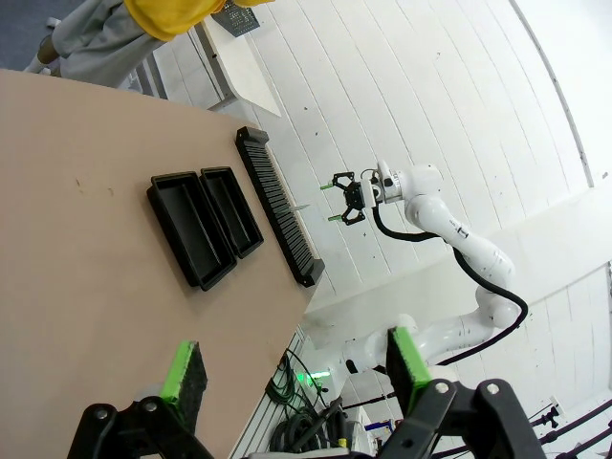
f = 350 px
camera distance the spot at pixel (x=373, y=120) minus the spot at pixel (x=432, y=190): 42 in
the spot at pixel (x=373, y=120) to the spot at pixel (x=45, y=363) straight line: 78 in
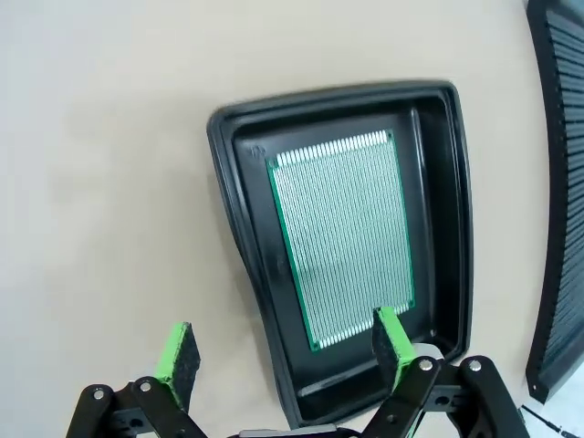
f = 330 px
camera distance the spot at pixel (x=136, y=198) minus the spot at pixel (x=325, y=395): -2 in
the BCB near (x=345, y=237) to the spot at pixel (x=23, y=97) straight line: 8 in
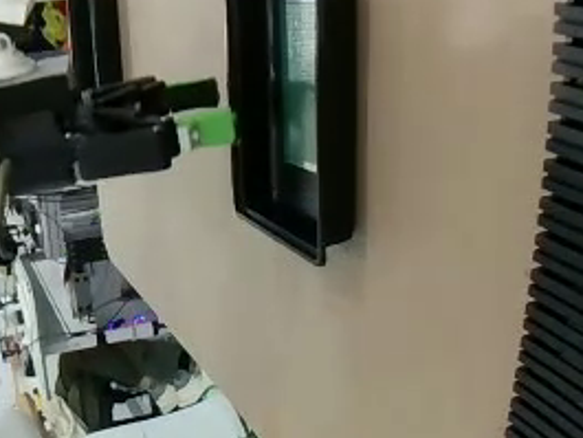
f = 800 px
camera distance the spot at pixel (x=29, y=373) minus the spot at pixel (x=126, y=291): -28 in
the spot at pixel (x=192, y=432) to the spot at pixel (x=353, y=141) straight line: 29 in
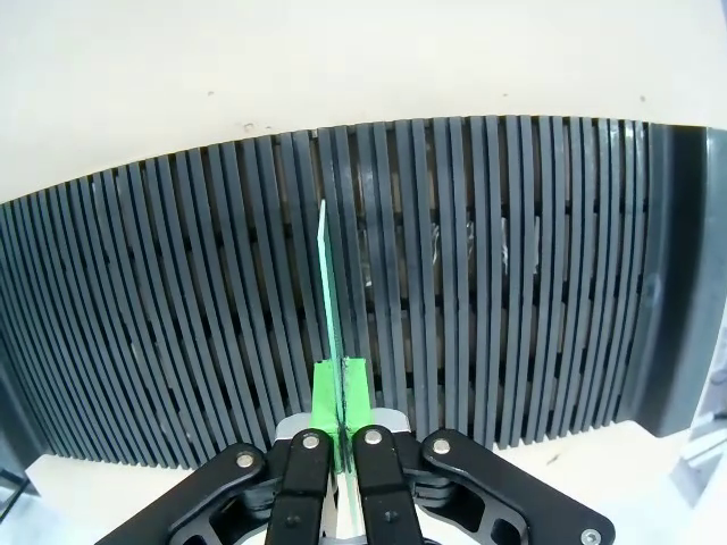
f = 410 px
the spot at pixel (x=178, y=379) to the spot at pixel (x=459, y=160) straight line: 7 in
